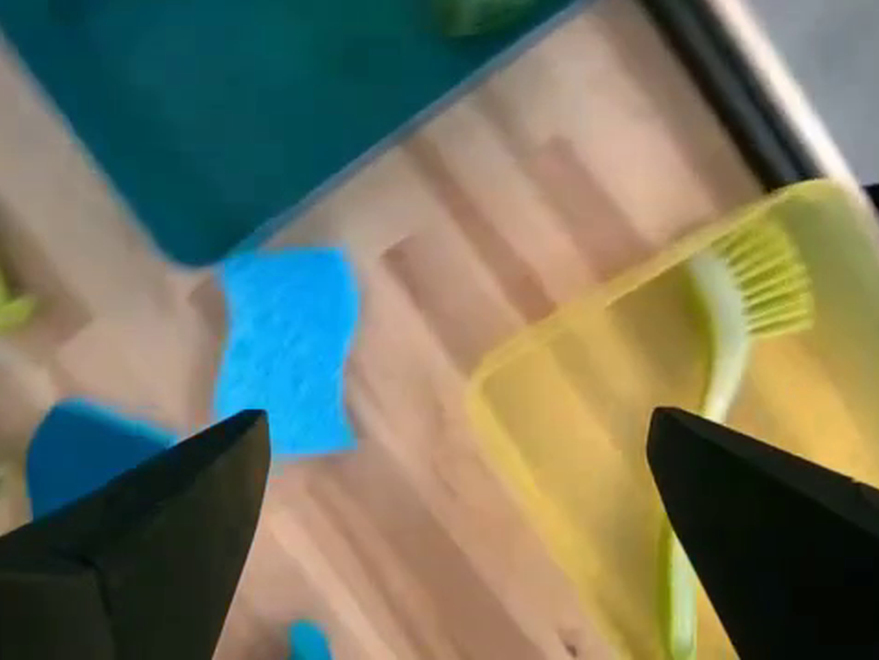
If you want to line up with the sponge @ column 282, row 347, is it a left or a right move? Left.
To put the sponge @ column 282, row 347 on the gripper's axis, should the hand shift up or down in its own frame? Down.
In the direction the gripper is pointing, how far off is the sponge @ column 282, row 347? 0.178 metres.
